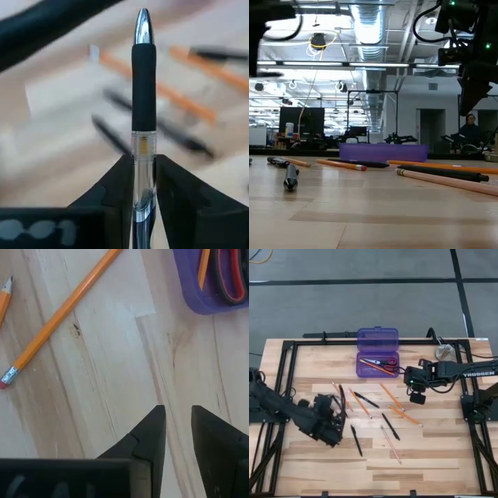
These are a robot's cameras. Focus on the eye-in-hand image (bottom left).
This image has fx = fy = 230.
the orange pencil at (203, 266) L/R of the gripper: right
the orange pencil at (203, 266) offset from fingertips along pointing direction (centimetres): 14.2
